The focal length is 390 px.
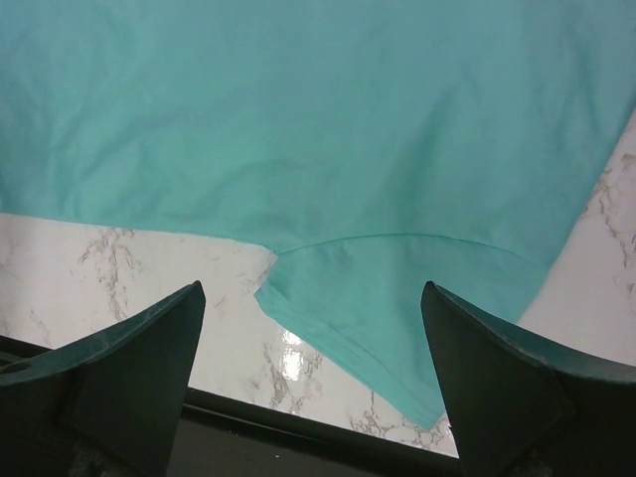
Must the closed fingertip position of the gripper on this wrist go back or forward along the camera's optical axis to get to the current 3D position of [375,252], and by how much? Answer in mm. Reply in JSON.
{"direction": "forward", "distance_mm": 130}

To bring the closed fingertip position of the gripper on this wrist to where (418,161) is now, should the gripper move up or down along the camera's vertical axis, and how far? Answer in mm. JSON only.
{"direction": "up", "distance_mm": 74}

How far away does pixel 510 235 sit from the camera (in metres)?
0.252

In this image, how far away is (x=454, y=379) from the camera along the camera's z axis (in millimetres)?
115

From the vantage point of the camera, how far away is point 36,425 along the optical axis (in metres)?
0.061

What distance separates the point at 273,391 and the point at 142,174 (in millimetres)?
214

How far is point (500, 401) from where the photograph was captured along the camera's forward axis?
87 millimetres

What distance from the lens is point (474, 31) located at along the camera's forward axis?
25.1cm

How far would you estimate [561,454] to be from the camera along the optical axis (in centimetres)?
6.7

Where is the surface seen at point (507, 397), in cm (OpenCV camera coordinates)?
(4.1, 3.4, 8.3)

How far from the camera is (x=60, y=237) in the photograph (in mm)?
369

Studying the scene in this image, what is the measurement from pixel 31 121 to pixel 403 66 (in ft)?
1.152

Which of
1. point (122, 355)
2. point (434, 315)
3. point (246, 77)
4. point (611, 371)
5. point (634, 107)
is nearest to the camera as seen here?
point (611, 371)

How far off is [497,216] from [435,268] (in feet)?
0.173

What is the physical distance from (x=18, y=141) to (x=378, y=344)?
39.1cm

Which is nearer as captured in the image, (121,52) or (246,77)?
(246,77)

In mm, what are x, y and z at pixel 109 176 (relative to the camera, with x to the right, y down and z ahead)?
(-185, -57, 347)

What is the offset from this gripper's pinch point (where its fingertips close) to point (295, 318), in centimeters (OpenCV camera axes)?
(-1.4, 4.0, 15.2)

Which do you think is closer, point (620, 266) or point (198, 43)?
point (620, 266)

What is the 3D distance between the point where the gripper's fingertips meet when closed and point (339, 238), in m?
0.141

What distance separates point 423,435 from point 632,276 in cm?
17.0

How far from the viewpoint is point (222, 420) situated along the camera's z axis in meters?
0.327

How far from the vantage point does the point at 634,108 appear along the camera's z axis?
0.750 feet

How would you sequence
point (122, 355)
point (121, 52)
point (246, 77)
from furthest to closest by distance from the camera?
point (121, 52) → point (246, 77) → point (122, 355)

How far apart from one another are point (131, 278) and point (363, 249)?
21.1 centimetres

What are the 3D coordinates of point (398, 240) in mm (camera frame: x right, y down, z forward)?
(58, 1, 274)
